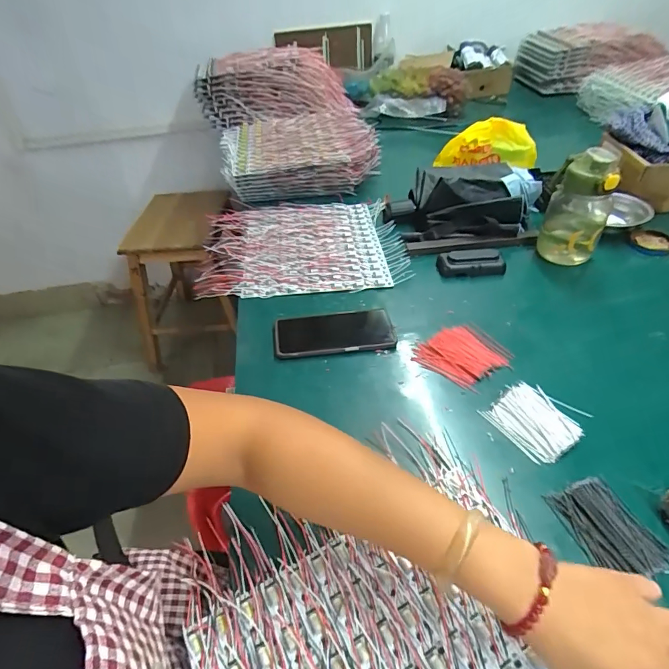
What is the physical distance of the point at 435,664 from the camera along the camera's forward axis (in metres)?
0.32

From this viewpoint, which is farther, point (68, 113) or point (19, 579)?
point (68, 113)

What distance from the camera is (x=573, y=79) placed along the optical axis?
113.2 centimetres

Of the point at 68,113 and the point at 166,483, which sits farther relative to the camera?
the point at 68,113

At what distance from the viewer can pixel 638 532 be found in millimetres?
384

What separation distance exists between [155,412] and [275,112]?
3.544 ft

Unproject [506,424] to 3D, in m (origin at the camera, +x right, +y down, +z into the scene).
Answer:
(0.195, 0.102, 0.477)

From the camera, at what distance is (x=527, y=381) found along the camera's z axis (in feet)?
1.71

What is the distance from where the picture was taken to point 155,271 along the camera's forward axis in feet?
5.47

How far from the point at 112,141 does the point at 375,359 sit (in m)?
1.26

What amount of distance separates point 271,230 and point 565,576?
687mm

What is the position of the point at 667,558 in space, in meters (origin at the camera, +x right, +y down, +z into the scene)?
(0.293, 0.197, 0.369)

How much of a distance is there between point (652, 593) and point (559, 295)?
0.43 metres

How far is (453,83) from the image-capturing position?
1098 mm

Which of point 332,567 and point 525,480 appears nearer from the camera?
point 332,567

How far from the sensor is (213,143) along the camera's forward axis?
49.04 inches

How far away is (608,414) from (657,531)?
134 mm

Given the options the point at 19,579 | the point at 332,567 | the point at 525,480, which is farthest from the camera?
the point at 525,480

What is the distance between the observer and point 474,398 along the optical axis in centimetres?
50.8

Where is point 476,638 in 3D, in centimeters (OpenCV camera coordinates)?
(11.3, 24.1, 33.2)

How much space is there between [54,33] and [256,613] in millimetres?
1438

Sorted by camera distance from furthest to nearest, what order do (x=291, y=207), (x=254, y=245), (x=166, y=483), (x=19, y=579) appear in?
(x=291, y=207) → (x=254, y=245) → (x=166, y=483) → (x=19, y=579)

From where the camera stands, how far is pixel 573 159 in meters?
0.61
